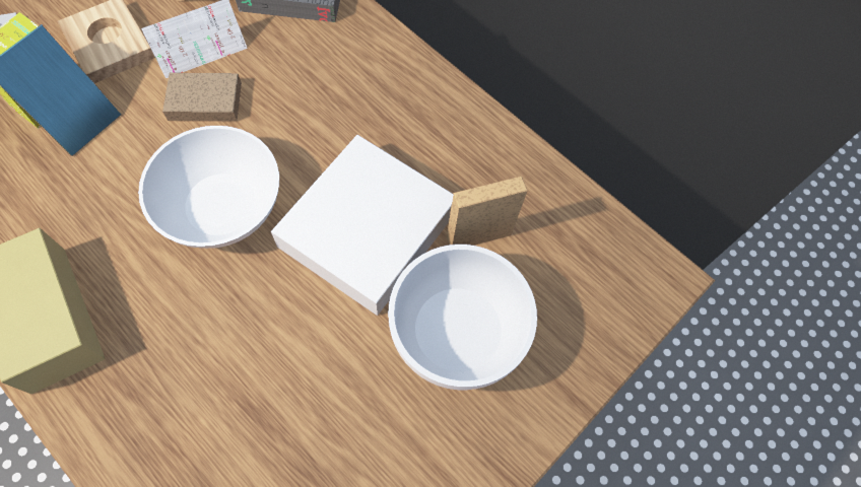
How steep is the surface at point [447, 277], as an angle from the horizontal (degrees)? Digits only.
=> 52
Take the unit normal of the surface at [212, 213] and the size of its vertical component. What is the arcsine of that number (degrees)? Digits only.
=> 90
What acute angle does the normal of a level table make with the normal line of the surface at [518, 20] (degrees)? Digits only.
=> 90
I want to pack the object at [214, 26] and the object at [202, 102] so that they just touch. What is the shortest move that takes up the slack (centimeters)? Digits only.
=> 1
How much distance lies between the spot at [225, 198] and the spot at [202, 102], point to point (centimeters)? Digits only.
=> 11
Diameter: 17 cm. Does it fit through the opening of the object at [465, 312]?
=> No
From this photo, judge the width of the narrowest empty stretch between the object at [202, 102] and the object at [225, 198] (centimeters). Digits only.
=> 4
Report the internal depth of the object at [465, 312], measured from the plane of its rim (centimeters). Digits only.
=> 5
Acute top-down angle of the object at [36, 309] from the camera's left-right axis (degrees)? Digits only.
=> 61
